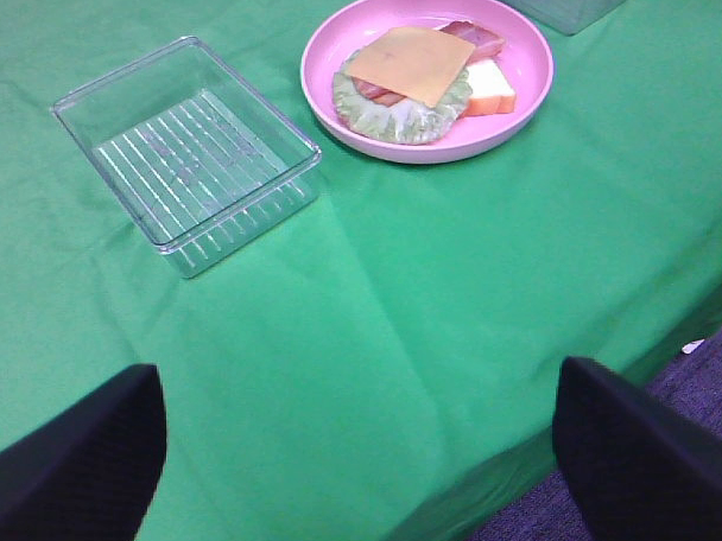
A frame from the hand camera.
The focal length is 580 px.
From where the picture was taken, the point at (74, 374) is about 0.382 m away.
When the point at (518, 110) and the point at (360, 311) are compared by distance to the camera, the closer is the point at (360, 311).
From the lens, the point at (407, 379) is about 0.369 m away.
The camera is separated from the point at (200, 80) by 0.518 m.
